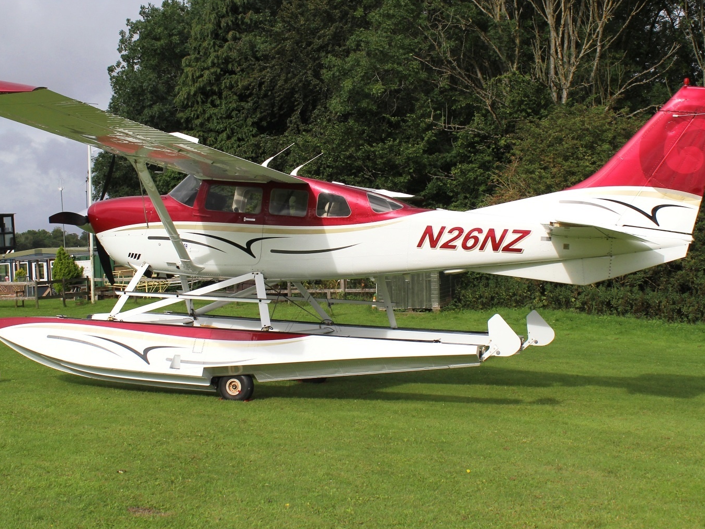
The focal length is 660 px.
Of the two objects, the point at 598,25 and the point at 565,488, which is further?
the point at 598,25

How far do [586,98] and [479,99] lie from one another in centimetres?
436

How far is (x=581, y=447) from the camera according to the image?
6.88 metres

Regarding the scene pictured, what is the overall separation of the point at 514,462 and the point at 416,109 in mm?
23712

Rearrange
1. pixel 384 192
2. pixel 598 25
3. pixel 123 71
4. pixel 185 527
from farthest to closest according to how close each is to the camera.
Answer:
pixel 123 71
pixel 598 25
pixel 384 192
pixel 185 527

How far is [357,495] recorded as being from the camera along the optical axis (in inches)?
209

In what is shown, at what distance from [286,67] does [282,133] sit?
357cm

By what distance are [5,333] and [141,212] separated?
2.62 metres

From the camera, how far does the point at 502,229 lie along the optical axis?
915 cm

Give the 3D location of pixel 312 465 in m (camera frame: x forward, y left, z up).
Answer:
(6.01, 0.36, -1.83)

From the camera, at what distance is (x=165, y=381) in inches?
352

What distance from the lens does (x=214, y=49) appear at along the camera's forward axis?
119 feet

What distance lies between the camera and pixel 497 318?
866 centimetres

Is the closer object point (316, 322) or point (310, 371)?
point (310, 371)

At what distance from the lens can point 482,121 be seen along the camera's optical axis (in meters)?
27.1

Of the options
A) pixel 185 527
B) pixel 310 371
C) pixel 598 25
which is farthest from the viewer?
pixel 598 25

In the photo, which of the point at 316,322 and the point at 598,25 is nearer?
the point at 316,322

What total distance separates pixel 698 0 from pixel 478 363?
24758 millimetres

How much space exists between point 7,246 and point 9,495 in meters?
36.2

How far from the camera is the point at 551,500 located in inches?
208

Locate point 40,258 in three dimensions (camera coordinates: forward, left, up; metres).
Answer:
(42.50, 20.29, 0.41)

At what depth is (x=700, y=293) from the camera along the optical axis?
18946 mm

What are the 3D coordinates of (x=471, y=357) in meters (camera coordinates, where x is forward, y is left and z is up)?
(8.41, -1.50, -1.17)
